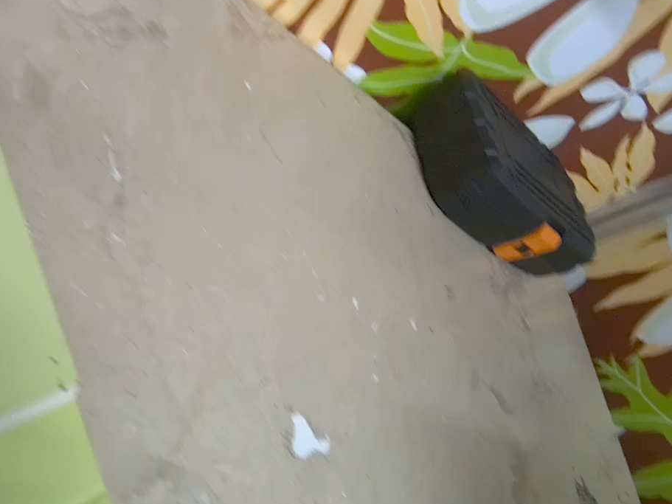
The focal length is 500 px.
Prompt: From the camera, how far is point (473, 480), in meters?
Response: That's 0.368 meters.

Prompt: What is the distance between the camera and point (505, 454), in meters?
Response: It's roughly 0.430 meters from the lens.

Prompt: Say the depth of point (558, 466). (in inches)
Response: Roughly 20.2 inches from the viewpoint.

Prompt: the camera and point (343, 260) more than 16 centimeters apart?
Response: yes

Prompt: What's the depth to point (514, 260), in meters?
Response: That's 0.620 meters.

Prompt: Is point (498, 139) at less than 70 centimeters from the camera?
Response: yes

